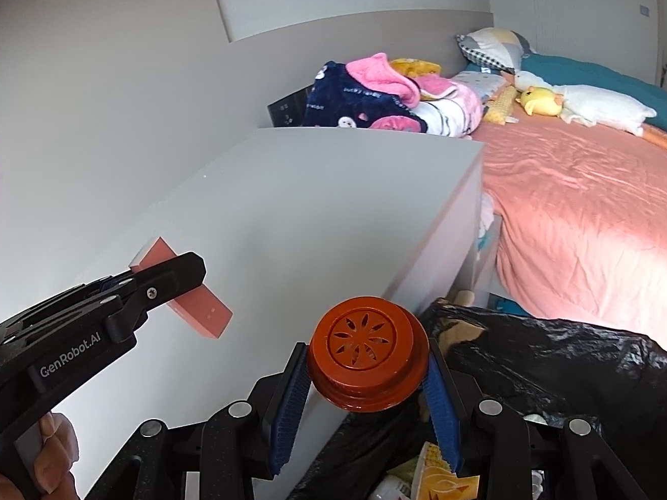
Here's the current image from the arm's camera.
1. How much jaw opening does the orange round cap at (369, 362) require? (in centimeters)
Somewhere near 4.1 centimeters.
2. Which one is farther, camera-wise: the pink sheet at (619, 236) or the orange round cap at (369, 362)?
The pink sheet is more distant.
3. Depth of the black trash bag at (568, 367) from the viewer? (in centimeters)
About 28.8 centimeters from the camera.
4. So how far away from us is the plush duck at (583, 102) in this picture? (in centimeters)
Roughly 100.2 centimeters.
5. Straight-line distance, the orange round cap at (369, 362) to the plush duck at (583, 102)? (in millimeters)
Straight line: 1572 millimeters.
